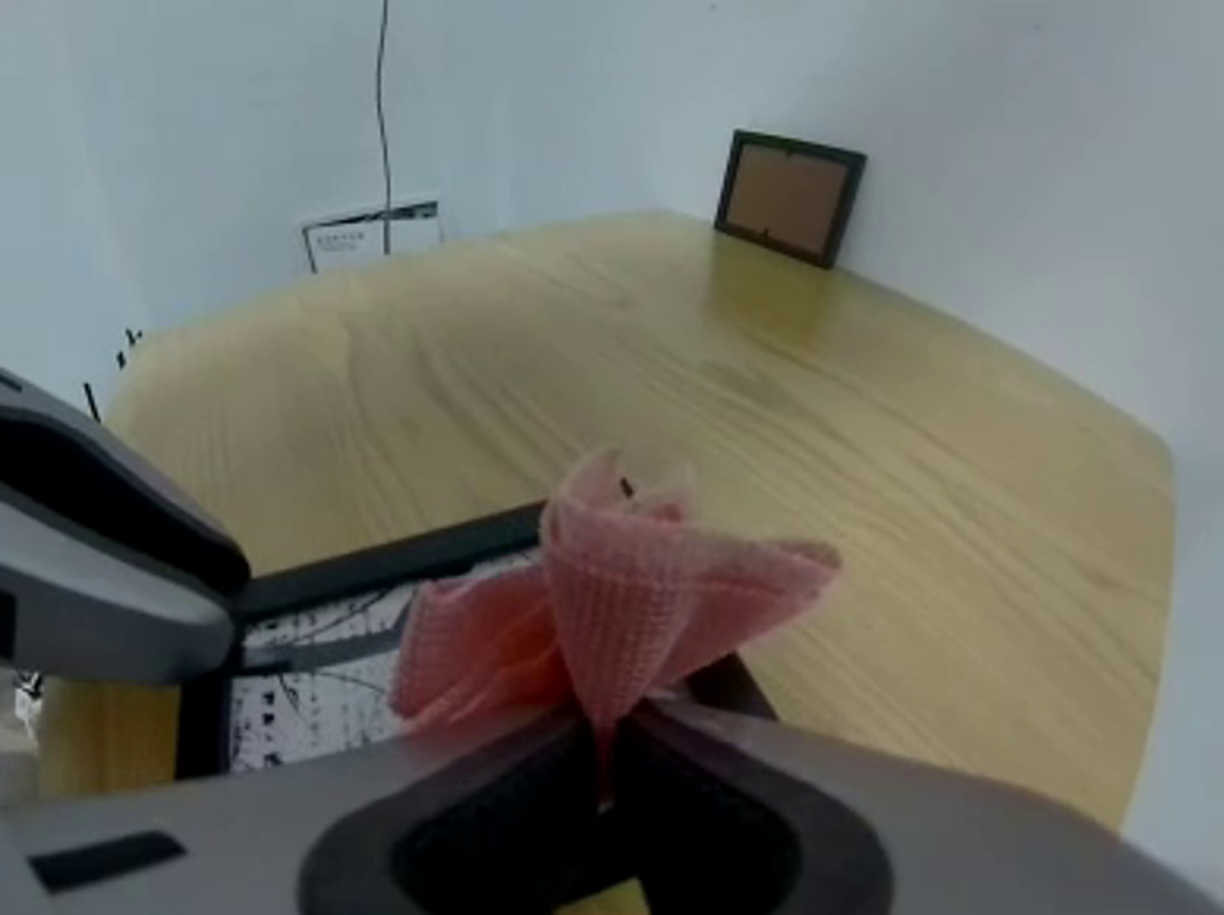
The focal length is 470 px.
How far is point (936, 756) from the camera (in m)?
0.108
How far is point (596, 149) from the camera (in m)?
0.604
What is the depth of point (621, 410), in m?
0.226
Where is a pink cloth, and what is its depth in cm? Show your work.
Pixel: (634, 598)
Edge pixels: (542, 522), (654, 689)
Size in the image = sqrt((654 - 542)**2 + (689 - 522)**2) = 201 px
Actual size ~ 4.4 cm
Depth = focal length * actual size / size in the image = 470 * 4.4 / 201 = 10.3 cm
